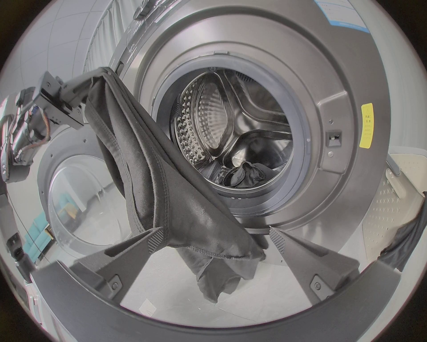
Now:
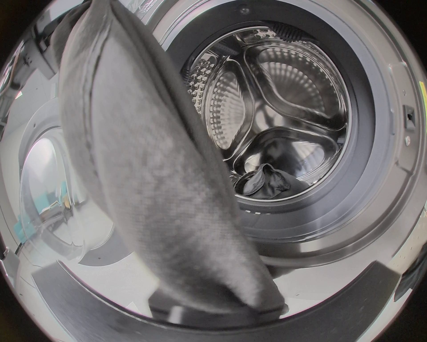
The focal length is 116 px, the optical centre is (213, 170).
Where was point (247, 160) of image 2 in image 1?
[234, 155]
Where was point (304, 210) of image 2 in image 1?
[266, 195]
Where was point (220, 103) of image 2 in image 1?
[206, 112]
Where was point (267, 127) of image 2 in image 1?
[248, 129]
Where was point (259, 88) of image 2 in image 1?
[237, 98]
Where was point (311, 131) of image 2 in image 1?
[283, 130]
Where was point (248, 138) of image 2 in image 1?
[233, 138]
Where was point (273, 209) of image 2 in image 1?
[249, 195]
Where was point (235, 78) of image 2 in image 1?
[217, 89]
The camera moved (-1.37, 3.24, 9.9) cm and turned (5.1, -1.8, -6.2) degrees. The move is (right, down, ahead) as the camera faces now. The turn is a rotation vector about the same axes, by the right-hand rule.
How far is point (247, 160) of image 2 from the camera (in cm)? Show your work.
In image 1: (234, 155)
Lens distortion: small
Corrected for the turn = (234, 155) rotated by (-5.1, 1.8, 6.2) degrees = (239, 168)
Shift in x = 239 - 247 = -8 px, too small to triangulate
Estimated depth: about 45.3 cm
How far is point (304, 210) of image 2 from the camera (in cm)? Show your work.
In image 1: (266, 195)
Lens distortion: too large to triangulate
Estimated depth: about 13.6 cm
